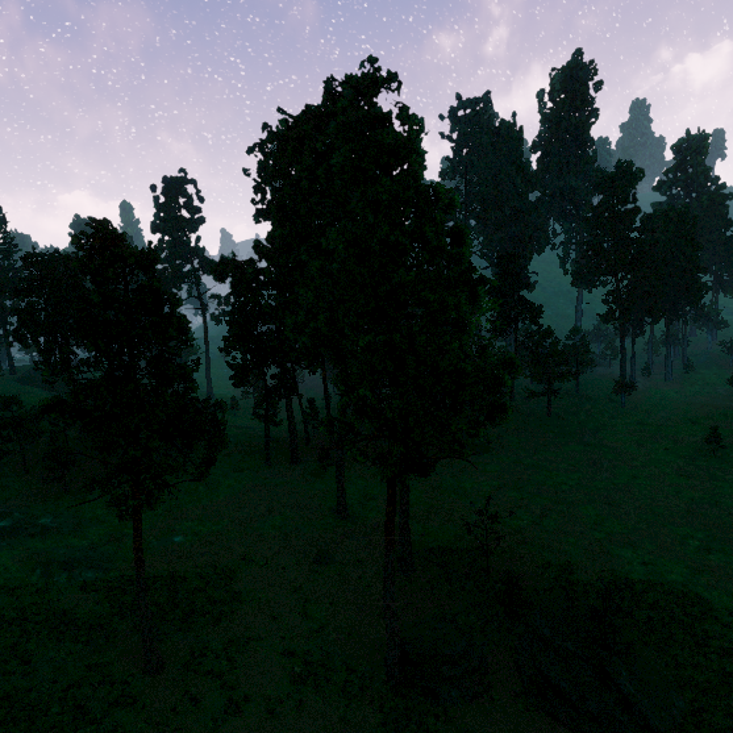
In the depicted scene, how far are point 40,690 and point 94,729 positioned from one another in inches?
154

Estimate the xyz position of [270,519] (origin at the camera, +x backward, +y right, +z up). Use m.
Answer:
(-40.26, -9.24, -14.56)

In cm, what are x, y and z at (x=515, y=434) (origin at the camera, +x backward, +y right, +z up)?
(-6186, 2141, -982)

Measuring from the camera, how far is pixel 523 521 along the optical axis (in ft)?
130

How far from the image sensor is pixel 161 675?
23.6m

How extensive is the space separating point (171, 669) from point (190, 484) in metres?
23.6

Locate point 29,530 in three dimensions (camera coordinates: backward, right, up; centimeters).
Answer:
(-3419, -2794, -1359)

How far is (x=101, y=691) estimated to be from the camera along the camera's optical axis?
22.4 metres

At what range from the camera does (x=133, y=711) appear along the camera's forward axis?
21725 mm

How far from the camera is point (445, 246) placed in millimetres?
19130

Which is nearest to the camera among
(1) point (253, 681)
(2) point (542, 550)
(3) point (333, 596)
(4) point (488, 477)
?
(1) point (253, 681)

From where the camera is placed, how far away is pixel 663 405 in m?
68.3

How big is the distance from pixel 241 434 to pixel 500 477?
3760cm

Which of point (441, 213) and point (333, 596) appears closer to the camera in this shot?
point (441, 213)

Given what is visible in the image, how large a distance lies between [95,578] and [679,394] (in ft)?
280

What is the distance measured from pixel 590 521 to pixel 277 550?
92.0 ft

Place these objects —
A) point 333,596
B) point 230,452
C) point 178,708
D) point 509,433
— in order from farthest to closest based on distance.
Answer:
point 509,433, point 230,452, point 333,596, point 178,708

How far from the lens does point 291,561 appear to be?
34604mm

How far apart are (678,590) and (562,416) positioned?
38.0 metres

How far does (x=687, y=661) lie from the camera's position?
2466 cm

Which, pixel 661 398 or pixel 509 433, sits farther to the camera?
pixel 661 398

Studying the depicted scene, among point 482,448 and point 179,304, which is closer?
point 179,304

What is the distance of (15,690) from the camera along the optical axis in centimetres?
2110
